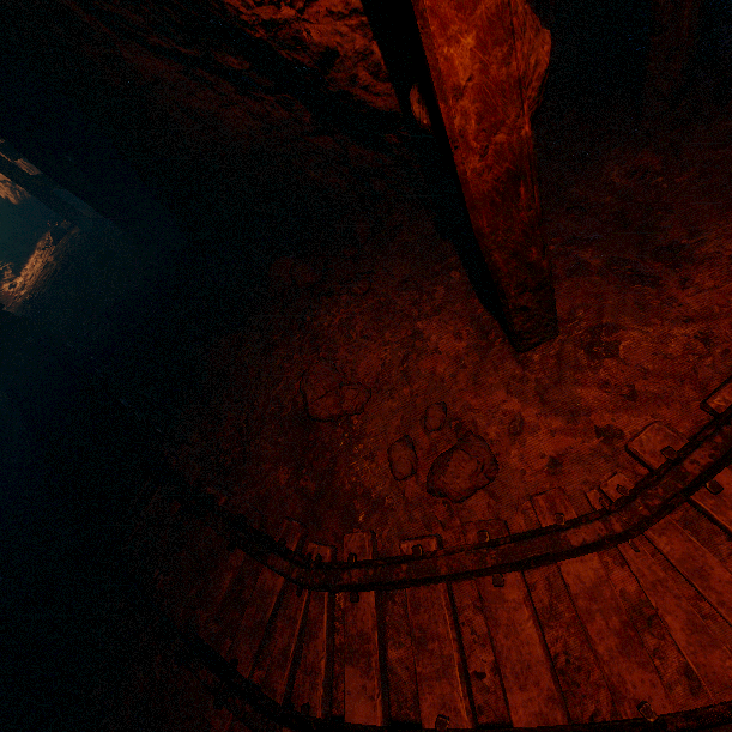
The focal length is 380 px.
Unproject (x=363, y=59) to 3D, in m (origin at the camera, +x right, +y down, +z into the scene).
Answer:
(-0.01, -1.59, 2.01)

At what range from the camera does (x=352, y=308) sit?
3.06 meters

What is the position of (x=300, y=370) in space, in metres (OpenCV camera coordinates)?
(-0.51, 0.04, 2.99)

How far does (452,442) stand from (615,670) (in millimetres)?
1242

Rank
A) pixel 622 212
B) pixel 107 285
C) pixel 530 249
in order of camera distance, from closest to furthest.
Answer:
pixel 530 249 < pixel 622 212 < pixel 107 285

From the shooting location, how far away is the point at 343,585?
209 centimetres

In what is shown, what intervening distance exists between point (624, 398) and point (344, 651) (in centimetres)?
202

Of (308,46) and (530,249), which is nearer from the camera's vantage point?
(530,249)

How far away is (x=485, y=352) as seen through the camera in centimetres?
252

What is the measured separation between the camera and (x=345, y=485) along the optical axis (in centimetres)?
251

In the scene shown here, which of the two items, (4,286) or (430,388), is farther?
(4,286)

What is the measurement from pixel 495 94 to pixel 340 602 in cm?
254

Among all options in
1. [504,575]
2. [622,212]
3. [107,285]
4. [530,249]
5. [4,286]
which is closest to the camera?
[530,249]

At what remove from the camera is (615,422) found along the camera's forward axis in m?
2.00

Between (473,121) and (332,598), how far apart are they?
7.95ft

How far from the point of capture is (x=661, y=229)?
232 cm

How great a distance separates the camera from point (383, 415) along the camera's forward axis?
260cm

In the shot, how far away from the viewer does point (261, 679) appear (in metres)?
2.25

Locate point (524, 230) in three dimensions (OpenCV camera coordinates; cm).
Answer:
(61, -52, 148)

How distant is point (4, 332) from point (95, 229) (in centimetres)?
252

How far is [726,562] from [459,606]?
1.20m

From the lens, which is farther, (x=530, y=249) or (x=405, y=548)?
(x=405, y=548)

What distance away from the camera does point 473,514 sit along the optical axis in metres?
2.17
